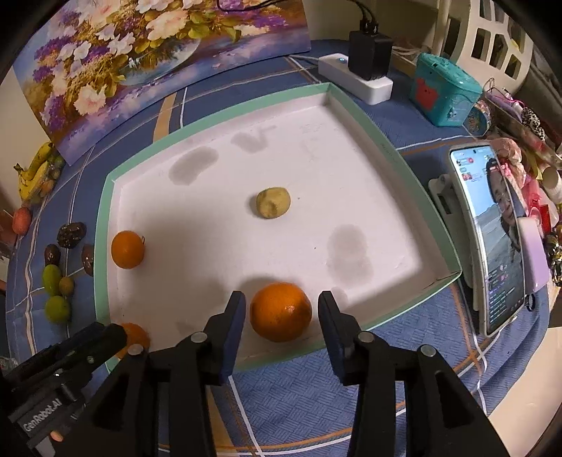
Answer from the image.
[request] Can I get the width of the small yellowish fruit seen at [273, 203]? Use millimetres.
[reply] 26 millimetres.
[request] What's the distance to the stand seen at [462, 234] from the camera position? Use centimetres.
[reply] 14 centimetres.
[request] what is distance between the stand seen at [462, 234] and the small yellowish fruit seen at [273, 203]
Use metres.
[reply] 0.17 metres.
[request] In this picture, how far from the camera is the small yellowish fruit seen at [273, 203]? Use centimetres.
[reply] 15 centimetres.
